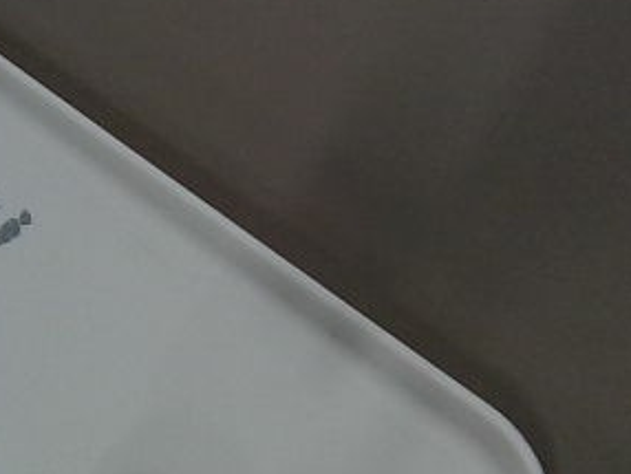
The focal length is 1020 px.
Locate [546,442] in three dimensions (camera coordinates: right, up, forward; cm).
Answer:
(5.9, -5.3, 26.5)

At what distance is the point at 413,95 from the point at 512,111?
29mm

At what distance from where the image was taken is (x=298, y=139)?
11.95 inches

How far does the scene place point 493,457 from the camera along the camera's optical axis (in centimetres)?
26.5

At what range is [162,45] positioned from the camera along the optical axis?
326 millimetres

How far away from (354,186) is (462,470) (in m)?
0.085

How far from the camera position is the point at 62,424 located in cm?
31.1

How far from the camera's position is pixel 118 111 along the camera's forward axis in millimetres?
327

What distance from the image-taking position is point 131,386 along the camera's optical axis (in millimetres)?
306

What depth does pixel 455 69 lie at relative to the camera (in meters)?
0.291

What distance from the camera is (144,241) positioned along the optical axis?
0.313m

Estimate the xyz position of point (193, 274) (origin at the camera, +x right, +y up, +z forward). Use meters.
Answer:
(-0.037, -0.011, 0.306)

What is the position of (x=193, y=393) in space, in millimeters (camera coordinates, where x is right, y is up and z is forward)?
(-36, -46, 299)

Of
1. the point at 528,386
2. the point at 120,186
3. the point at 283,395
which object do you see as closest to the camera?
the point at 528,386

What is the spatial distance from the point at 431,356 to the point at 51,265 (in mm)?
126

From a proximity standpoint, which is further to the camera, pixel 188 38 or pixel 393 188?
pixel 188 38

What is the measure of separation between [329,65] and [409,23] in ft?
0.087

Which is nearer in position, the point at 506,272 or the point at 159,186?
the point at 506,272

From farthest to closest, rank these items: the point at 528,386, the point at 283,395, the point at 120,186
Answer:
the point at 120,186, the point at 283,395, the point at 528,386

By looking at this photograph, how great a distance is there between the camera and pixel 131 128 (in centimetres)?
32.4

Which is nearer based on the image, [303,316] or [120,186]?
[303,316]

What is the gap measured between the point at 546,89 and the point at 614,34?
2.3cm
